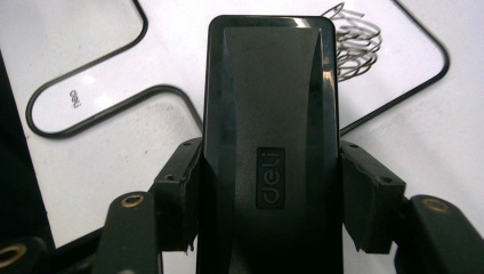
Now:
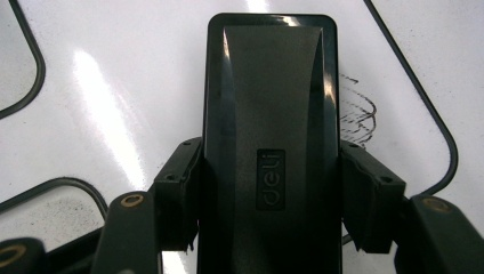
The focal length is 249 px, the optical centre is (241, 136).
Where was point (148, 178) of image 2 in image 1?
hidden
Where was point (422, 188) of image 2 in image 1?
[426, 79]
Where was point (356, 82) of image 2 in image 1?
[362, 15]
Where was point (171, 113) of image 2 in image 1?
hidden
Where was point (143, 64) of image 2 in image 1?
[211, 17]
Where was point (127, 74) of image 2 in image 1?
[200, 23]
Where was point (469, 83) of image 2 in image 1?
[450, 11]
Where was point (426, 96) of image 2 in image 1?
[417, 19]
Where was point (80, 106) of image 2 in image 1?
[170, 44]
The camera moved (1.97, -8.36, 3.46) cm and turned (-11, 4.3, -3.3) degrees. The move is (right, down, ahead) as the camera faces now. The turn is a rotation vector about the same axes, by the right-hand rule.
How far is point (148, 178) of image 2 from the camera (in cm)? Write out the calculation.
Match in image 1: hidden, so can't triangulate
Depth by eye ≈ 11.4 cm
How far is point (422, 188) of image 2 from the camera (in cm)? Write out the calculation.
Match in image 1: (426, 79)
Lens distortion: small
Without the rotation = (426, 79) rotated by (11, -4.3, 3.3) degrees = (413, 41)
Parallax in y = 41 - 188 = -147 px
Pixels from centre = 41 - 136 = -95 px
Depth = (focal length * move down - pixels from centre * move ahead) / parallax = (249 * (-8.36) - (-95) * 3.46) / (-147) = (-2081.64 - (-328.7)) / (-147) = -1752.94 / (-147) = 11.9 cm
